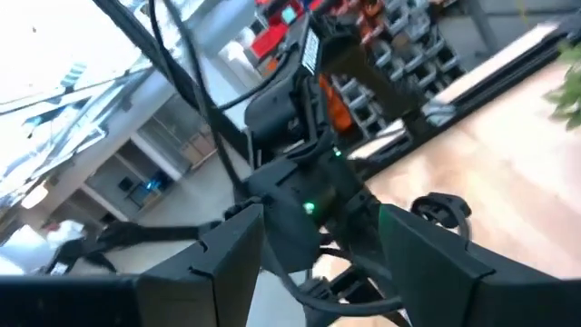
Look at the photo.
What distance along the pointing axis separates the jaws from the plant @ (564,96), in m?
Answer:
0.272 meters
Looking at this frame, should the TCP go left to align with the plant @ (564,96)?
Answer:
no
